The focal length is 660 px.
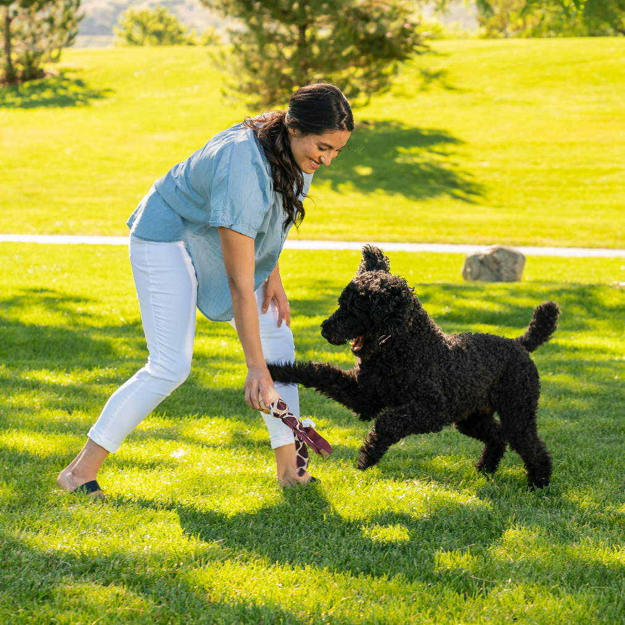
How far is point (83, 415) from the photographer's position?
510 cm

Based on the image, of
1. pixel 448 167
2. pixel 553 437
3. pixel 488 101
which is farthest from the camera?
pixel 488 101

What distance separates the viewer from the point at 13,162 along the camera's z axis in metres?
27.8

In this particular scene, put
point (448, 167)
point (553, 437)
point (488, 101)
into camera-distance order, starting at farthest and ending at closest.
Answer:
point (488, 101) > point (448, 167) > point (553, 437)

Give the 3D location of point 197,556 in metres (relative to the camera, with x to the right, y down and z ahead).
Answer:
(-0.54, 1.15, 3.12)

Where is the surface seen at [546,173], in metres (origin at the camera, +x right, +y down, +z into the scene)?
(9.28, -5.50, 26.23)

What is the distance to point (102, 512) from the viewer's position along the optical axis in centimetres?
346

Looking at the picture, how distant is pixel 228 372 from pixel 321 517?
10.2 feet

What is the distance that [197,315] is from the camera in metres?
9.44

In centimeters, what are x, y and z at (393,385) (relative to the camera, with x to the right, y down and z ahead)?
(46, 41, 372)

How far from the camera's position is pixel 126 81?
4106 centimetres

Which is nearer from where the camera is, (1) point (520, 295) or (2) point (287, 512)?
(2) point (287, 512)

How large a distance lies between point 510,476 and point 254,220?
99.5 inches

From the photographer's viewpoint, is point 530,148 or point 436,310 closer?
point 436,310

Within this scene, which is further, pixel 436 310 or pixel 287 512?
pixel 436 310

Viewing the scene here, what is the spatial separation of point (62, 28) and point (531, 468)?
39691mm

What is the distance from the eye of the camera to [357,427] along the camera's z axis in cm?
531

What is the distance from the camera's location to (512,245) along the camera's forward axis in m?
17.4

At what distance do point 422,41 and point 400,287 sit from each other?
29.7m

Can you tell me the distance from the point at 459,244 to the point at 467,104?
20903 mm

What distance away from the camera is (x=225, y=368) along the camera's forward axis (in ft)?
21.9

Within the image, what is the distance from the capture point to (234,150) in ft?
10.5

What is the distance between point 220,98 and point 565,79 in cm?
1907
